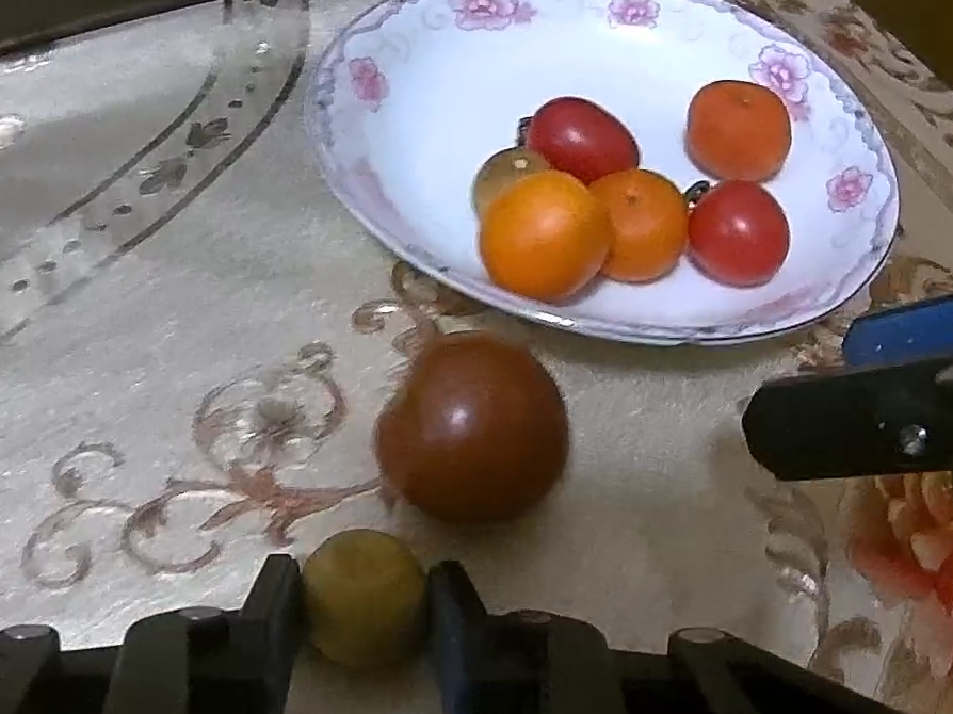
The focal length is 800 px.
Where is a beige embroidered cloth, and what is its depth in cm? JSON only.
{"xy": [50, 338], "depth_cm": 21.0}
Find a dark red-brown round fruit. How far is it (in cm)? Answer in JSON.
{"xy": [471, 439], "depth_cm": 15.3}
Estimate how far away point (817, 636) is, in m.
0.15
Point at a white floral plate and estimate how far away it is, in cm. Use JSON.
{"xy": [423, 87], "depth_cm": 25.0}
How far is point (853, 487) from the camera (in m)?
0.17
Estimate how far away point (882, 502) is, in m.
0.17
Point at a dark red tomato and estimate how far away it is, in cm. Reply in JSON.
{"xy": [738, 227], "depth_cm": 18.6}
